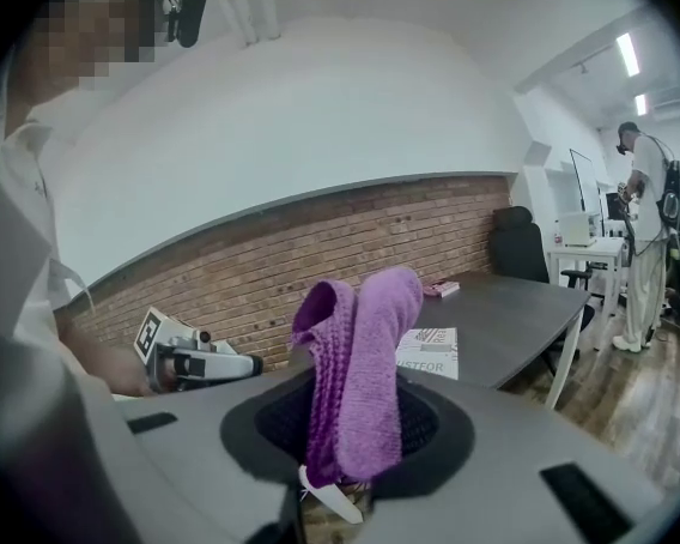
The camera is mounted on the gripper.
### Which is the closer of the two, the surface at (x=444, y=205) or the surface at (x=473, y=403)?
The surface at (x=473, y=403)

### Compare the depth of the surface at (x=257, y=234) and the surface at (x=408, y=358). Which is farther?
The surface at (x=257, y=234)

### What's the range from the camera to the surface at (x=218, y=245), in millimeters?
Approx. 957 millimeters

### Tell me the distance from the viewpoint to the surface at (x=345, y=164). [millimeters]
Approx. 853 millimeters

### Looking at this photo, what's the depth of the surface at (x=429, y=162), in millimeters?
Approx. 895 millimeters

